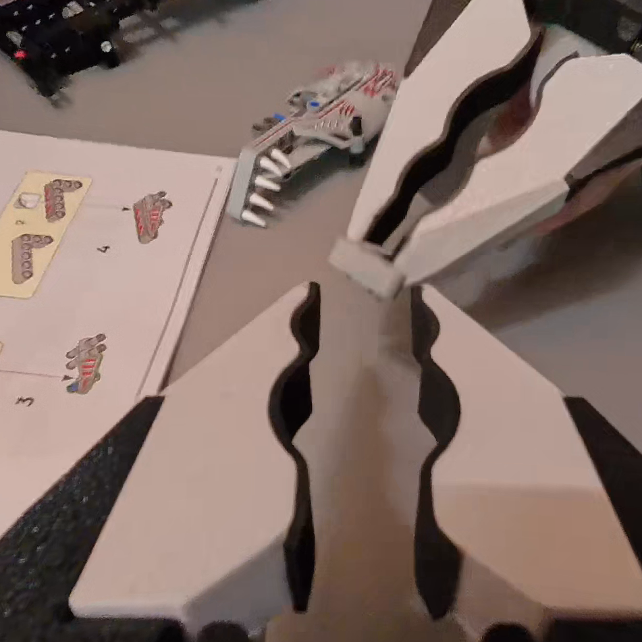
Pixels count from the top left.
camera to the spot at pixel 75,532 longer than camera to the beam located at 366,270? No
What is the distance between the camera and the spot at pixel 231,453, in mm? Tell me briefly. 85 mm or so.
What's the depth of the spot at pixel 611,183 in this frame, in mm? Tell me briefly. Estimated at 208 mm.
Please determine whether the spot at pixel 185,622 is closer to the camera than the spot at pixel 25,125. Yes
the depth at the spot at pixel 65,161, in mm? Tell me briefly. Maybe 276 mm.
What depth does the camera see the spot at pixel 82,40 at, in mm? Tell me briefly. I'd estimate 304 mm.
